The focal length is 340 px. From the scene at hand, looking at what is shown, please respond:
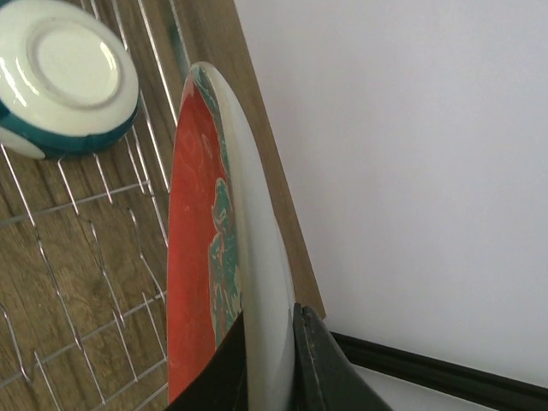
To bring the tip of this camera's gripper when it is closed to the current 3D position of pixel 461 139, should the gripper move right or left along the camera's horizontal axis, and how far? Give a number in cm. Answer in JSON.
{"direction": "right", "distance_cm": 19.5}

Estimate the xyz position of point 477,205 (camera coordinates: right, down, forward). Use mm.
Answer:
(223, 0, 361)

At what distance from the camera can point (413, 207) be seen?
0.408m

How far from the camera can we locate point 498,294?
1.257 feet

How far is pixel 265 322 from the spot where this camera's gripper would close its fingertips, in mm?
29

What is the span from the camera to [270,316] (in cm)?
6.9

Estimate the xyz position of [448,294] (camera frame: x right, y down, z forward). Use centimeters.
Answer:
(22.4, 11.4, 42.2)

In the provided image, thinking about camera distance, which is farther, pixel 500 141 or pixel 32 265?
pixel 500 141

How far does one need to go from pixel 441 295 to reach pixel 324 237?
17.7cm

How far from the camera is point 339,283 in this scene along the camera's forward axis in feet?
1.746

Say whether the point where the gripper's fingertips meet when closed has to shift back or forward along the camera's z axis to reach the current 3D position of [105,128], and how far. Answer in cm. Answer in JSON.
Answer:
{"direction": "forward", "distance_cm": 14.5}

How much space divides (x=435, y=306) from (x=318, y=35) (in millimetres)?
376

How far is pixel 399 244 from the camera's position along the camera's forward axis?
43.9cm

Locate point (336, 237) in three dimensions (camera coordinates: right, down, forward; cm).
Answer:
(9.7, 4.8, 50.0)

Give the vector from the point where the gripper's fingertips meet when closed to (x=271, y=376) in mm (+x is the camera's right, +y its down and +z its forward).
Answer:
(-2, -2, -32)

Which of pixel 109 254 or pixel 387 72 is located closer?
pixel 109 254

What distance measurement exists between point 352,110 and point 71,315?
1.204 feet

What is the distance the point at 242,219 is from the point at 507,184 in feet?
1.174

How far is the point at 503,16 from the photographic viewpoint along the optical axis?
0.288 m

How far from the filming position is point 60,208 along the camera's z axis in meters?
0.287

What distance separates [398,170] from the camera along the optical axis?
40.1 cm

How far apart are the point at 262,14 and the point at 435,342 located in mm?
503

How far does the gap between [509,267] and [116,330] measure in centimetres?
41.7

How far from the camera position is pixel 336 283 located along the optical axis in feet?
1.759

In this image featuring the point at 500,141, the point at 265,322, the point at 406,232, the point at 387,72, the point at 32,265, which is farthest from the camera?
the point at 406,232

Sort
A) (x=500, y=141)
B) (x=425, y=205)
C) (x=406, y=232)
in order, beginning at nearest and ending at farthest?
(x=500, y=141) < (x=425, y=205) < (x=406, y=232)

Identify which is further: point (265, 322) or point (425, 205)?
point (425, 205)
